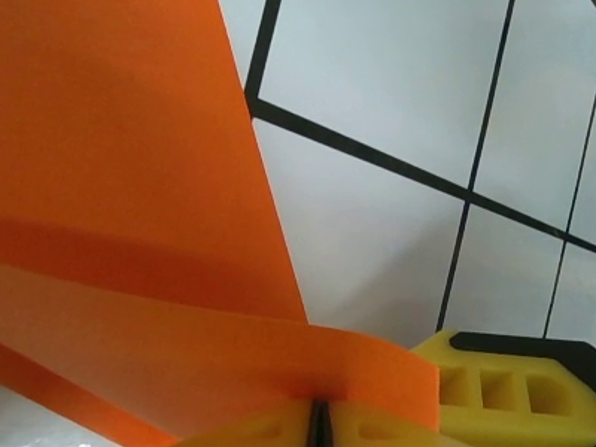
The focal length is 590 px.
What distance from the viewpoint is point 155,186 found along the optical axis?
0.351 feet

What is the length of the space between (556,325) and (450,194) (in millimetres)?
131

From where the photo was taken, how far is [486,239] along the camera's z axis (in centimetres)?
20.7

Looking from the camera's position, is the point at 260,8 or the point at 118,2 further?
the point at 260,8

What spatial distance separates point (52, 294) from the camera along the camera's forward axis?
93 mm

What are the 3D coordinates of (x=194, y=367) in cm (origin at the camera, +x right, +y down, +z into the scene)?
(-1.5, 2.1, 8.5)

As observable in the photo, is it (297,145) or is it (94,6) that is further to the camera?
(297,145)

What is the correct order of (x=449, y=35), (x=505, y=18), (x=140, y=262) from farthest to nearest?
1. (x=505, y=18)
2. (x=449, y=35)
3. (x=140, y=262)

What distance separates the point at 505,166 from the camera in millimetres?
208

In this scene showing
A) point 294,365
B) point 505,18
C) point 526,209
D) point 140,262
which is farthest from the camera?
point 526,209

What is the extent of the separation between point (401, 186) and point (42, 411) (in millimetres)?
105

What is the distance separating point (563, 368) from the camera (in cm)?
14.2

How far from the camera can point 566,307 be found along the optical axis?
11.09 inches

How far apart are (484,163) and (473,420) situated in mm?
96

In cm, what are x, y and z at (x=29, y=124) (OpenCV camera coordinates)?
(-4.1, -1.5, 8.9)

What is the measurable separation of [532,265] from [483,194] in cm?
6.1

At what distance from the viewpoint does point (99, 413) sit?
106 millimetres

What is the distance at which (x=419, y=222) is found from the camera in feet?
0.568

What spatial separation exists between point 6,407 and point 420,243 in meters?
0.118

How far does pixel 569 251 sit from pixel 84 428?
237 millimetres

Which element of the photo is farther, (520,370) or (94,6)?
(520,370)

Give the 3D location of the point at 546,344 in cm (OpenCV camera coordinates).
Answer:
(6.3, 3.1, 14.8)

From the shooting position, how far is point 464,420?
0.129 metres
